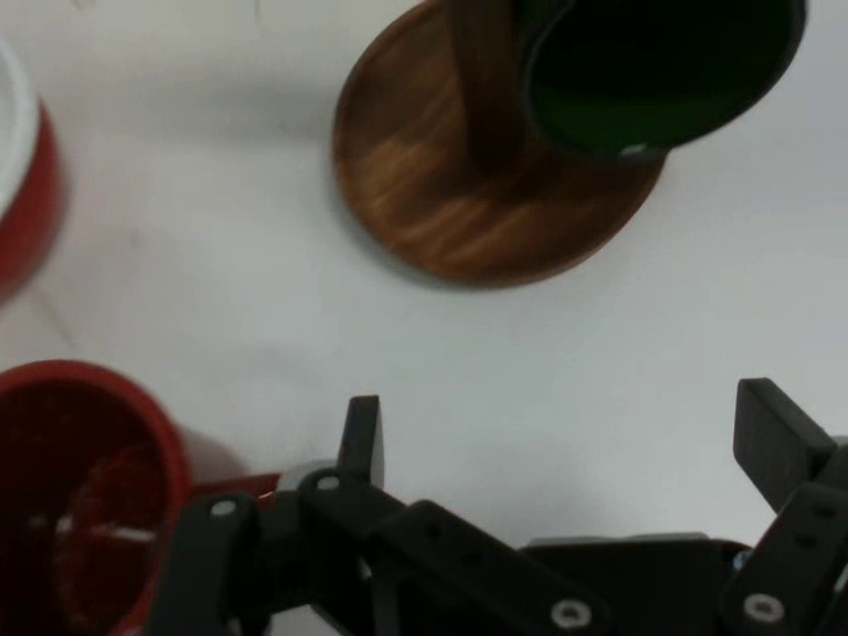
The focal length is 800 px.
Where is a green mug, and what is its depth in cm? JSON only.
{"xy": [628, 78], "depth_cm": 30.1}
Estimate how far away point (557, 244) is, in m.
0.34
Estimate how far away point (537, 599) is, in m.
0.10
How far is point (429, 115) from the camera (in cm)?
36.6
